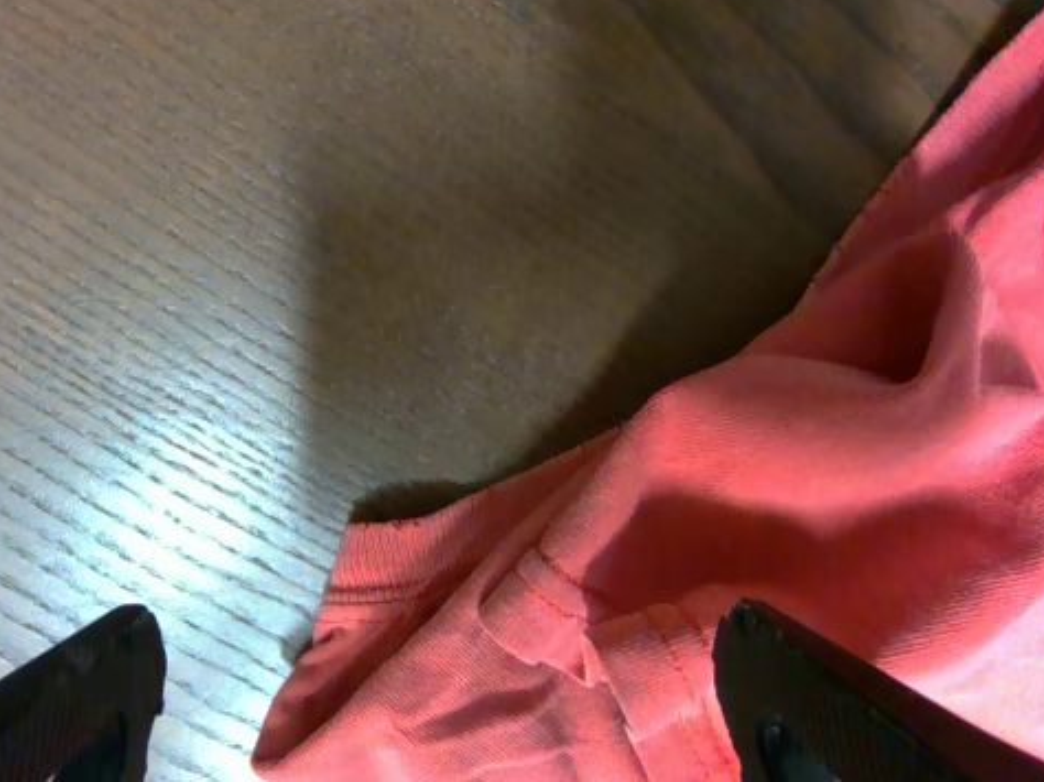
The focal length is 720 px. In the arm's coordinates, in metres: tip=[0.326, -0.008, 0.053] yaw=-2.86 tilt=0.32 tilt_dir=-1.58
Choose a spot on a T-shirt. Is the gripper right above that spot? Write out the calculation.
T-shirt: pixel (879, 476)
Where the gripper would land: (409, 495)
Gap right in the picture ≈ 0.082 m
Gap up in the picture ≈ 0.013 m
Picture right, in the arm's axes = (cos(yaw), sin(yaw)) = (cos(-2.86), sin(-2.86)) = (-0.961, -0.278)
Picture up, in the arm's axes = (-sin(yaw), cos(yaw)) = (0.278, -0.961)
Move = gap right * picture right + gap up * picture up = 0.082 * (-0.961, -0.278) + 0.013 * (0.278, -0.961) = (-0.075, -0.035) m
New position = tip + move = (0.326, -0.008) + (-0.075, -0.035) = (0.251, -0.043) m
Length of the move = sqrt((-0.075)^2 + (-0.035)^2) = 0.083 m
Lined up (within 0.02 m)? 0.083 >= 0.02, so no
